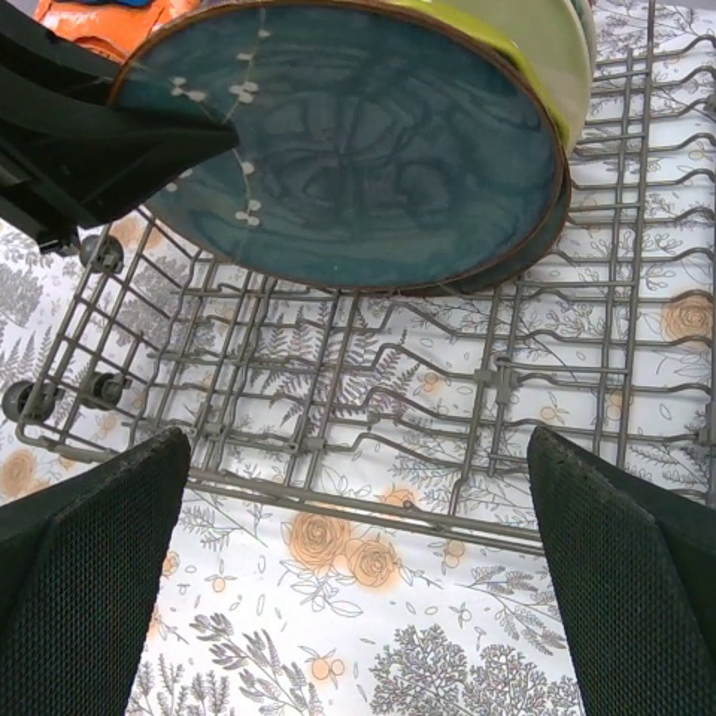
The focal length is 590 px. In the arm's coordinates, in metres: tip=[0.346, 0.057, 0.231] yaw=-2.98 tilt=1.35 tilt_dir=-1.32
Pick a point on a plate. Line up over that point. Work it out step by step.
Plate: at (396, 160)
Going straight down, the gripper lands at: (490, 557)
Offset right in the picture ≈ -0.007 m
Offset up in the picture ≈ 0.163 m
Picture right, in the arm's axes = (cos(yaw), sin(yaw)) = (cos(-2.98), sin(-2.98)) = (-0.987, -0.161)
Picture up, in the arm's axes = (-sin(yaw), cos(yaw)) = (0.161, -0.987)
Move = offset right · picture right + offset up · picture up = -0.007 · (-0.987, -0.161) + 0.163 · (0.161, -0.987) = (0.033, -0.160) m
Target = tip + move = (0.346, 0.057) + (0.033, -0.160) = (0.379, -0.103) m
Length of the move = √(0.033² + (-0.160)²) = 0.163 m
Already lined up (within 0.02 m)? 0.163 ≥ 0.02, so no
